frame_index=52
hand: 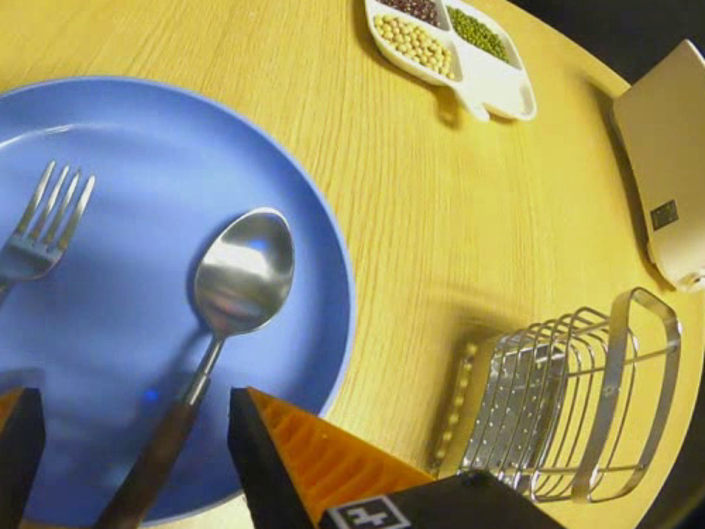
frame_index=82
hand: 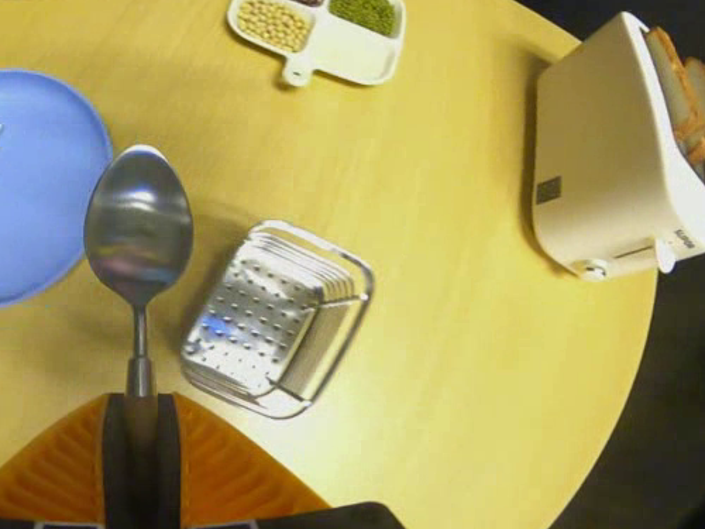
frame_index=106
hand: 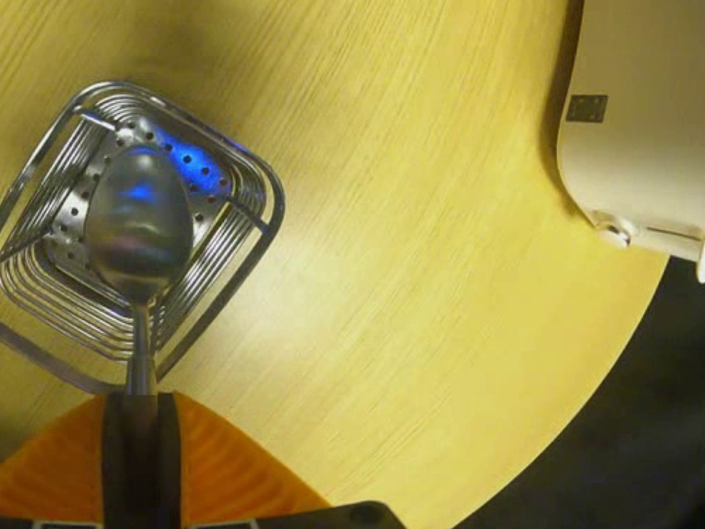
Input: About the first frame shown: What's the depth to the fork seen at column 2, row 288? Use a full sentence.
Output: The distance between the lens and the fork seen at column 2, row 288 is 137 mm.
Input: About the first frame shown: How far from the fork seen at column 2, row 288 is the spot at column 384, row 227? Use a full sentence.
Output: The distance from the spot at column 384, row 227 to the fork seen at column 2, row 288 is 179 mm.
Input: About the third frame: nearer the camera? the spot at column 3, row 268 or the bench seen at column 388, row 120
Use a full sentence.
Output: Weighing the spot at column 3, row 268 against the bench seen at column 388, row 120 for camera distance, the nearer is the spot at column 3, row 268.
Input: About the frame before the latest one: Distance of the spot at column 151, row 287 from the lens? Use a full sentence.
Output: From where the picture was taken, the spot at column 151, row 287 is about 149 mm away.
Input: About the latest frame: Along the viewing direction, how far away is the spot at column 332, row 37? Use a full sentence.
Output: The spot at column 332, row 37 appears at a camera distance of 221 mm.
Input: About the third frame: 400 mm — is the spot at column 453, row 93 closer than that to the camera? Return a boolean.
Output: true
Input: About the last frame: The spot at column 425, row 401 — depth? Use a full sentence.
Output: The distance between the lens and the spot at column 425, row 401 is 291 mm.
